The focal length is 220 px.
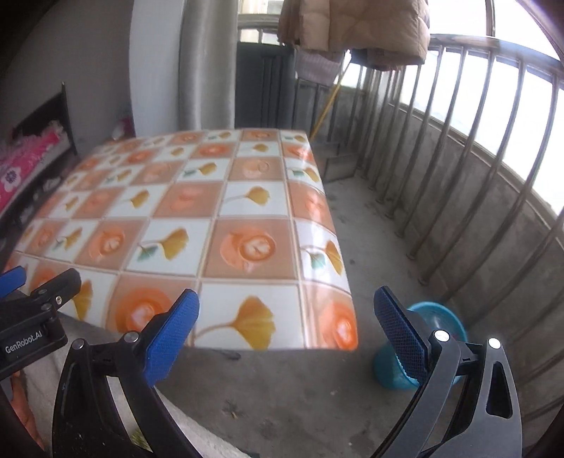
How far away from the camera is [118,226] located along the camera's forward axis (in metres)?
0.24

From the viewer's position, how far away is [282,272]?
218mm

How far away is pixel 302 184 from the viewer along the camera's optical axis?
1.177 ft

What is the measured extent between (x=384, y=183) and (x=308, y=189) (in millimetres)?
1021

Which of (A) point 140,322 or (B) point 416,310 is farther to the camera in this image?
(B) point 416,310

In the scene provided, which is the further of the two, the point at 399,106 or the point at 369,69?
the point at 369,69

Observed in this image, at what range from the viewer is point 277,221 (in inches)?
10.88

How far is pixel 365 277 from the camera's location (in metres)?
0.81

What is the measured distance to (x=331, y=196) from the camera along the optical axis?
1.21 m

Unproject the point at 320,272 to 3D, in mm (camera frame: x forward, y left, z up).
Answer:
(230, -36, -44)

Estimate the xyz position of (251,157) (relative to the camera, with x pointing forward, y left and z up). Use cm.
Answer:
(41.9, 7.2, 15.0)

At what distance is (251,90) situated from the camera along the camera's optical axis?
2.800ft

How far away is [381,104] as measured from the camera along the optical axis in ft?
3.80

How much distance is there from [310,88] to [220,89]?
2.693 ft

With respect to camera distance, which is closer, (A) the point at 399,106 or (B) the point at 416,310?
(B) the point at 416,310

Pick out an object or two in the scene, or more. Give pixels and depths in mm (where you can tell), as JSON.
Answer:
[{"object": "padded beige jacket", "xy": [363, 28]}, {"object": "railing", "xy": [458, 169], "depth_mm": 589}, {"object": "concrete floor", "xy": [282, 380], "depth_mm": 509}, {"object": "blue trash basket", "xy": [440, 321], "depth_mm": 470}]

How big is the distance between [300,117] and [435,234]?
1.23m

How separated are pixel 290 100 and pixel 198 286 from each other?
1003 mm
